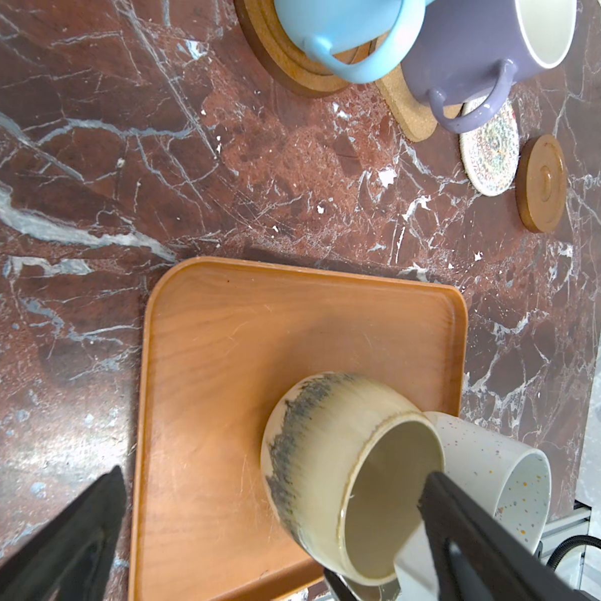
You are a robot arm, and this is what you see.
<question>How far does the TCP still need to travel forward to reach the level of the glossy light blue mug near (325, 26) (cm)?</question>
<answer>around 17.9 centimeters</answer>
<question>I want to know how far the lavender mug near (486, 44) is from the camera. Report lengths in cm.</question>
<answer>around 22.4 centimeters</answer>
<question>Right or left: which way to slide the gripper toward the lavender mug near (486, 44)?</question>
<answer>right</answer>
<question>Lateral offset, tool tip to the glossy light blue mug near (325, 26) (cm)?</question>
<answer>3.4 centimeters to the right</answer>
<question>wrist view, how much up or down to line the jaws with the glossy light blue mug near (325, 26) (cm)?</question>
<answer>13.2 centimeters up</answer>
